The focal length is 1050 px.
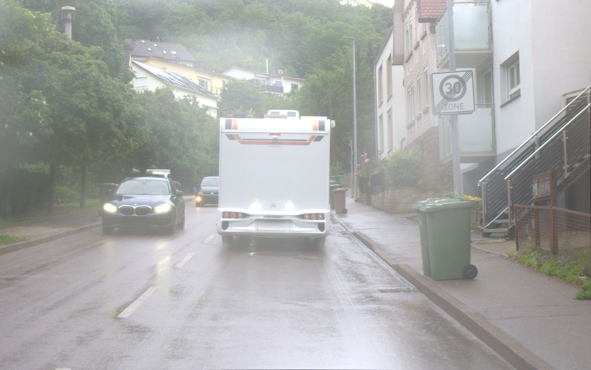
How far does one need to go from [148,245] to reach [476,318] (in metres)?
12.5

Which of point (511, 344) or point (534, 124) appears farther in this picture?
point (534, 124)

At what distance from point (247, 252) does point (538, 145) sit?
7835 mm

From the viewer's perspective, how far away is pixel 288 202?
20436mm

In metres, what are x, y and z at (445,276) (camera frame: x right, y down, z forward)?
(2.01, 1.25, 13.94)

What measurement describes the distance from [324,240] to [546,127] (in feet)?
20.9

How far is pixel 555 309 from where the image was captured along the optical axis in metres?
11.0

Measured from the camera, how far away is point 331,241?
21061 mm

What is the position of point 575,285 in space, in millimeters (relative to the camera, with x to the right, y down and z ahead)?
(3457, 1267, 12919)

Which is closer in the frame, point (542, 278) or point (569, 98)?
point (542, 278)

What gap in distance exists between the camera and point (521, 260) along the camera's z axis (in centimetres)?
1638

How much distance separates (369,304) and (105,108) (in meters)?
20.0

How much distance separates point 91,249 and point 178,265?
168 inches

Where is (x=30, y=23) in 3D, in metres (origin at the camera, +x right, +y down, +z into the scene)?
(-7.22, -4.29, 28.88)

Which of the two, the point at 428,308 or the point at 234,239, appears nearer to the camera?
the point at 428,308

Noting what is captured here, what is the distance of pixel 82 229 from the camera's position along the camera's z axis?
26870mm

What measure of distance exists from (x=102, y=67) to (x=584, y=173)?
583 inches

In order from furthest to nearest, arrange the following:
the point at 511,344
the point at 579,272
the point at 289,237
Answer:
the point at 289,237
the point at 579,272
the point at 511,344

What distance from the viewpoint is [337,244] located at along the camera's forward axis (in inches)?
813

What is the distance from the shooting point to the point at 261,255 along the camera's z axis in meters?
20.4

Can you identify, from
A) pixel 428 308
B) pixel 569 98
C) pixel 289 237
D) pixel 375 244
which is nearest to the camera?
pixel 428 308

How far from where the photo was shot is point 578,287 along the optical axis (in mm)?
12889

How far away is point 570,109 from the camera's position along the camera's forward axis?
23.8 metres
